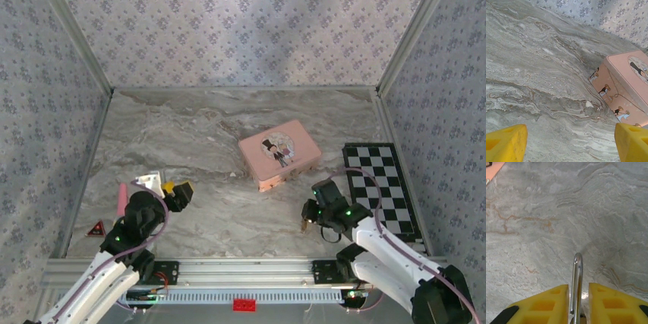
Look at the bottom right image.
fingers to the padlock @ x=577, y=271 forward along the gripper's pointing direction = 0.9in
